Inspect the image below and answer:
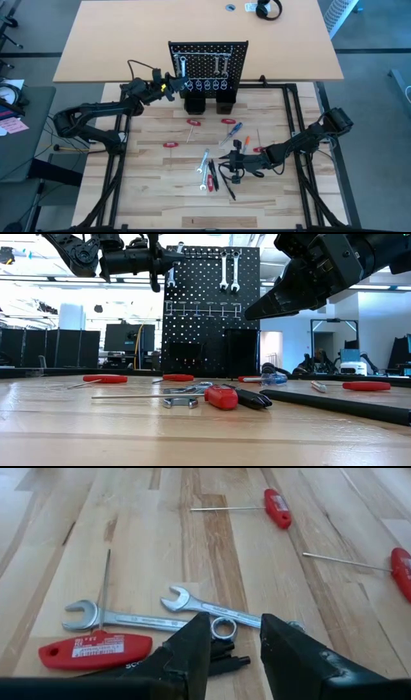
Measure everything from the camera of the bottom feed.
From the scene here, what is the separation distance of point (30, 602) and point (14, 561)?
0.056 m

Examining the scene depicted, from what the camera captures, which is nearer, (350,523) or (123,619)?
(123,619)

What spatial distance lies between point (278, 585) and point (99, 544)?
0.620 ft

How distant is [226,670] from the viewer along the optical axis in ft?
0.644

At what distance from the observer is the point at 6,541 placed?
0.267 meters

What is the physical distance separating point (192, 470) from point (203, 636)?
36.0 centimetres

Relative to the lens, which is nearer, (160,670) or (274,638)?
(160,670)

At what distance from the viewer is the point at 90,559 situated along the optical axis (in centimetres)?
26.2

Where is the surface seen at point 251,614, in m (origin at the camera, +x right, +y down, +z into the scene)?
(0.041, 0.027, 0.237)

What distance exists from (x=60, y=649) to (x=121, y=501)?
204 mm

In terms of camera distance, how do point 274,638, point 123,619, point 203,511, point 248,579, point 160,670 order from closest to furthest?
point 160,670
point 274,638
point 123,619
point 248,579
point 203,511

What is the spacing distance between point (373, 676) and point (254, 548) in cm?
24.5

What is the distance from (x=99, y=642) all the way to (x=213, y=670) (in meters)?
0.084

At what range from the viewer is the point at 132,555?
271mm

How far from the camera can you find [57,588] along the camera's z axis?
9.31 inches

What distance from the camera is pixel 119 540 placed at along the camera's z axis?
0.284m

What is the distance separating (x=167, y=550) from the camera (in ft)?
0.921

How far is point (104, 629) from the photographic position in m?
0.214

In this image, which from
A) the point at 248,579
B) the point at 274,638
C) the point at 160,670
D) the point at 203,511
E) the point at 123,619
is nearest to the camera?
the point at 160,670

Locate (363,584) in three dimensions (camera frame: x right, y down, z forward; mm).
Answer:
(168, 1, 276)

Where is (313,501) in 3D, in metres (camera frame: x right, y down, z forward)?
(0.154, -0.117, 0.374)

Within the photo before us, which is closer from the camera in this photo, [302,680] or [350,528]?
[302,680]

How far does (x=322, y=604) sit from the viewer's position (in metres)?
0.253
